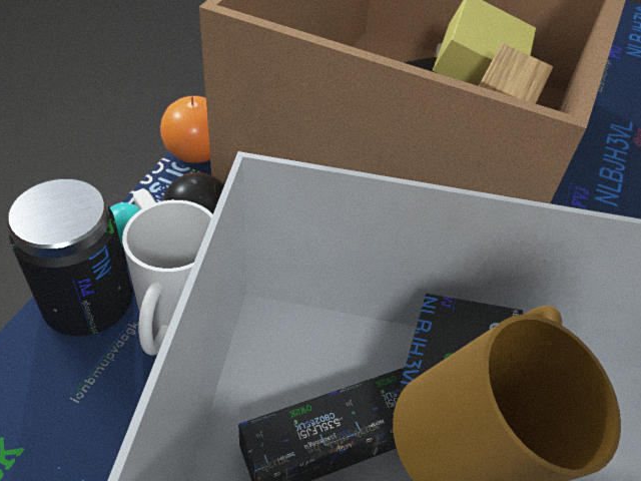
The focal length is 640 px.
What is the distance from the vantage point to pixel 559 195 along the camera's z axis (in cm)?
71.0

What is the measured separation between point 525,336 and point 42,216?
0.351 meters

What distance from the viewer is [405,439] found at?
1.255 ft

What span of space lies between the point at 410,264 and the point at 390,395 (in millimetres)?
105

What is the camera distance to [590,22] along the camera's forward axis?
76.7 cm

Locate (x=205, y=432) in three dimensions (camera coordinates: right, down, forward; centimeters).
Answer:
(-8.9, 14.9, 49.7)

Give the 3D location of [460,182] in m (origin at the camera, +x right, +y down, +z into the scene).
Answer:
(0.110, -0.045, 0.507)

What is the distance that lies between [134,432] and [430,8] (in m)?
0.696

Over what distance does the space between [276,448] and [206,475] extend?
0.065m

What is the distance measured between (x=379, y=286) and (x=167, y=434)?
227 millimetres

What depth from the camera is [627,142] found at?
78.1 cm

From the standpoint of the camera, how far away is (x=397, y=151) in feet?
1.682

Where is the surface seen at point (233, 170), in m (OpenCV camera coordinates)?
(-0.061, -0.049, 0.452)

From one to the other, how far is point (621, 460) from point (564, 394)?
17.7 cm

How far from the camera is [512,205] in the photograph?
17.87 inches

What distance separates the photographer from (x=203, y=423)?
0.494 metres

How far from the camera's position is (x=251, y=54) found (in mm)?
509

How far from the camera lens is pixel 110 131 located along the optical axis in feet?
6.991
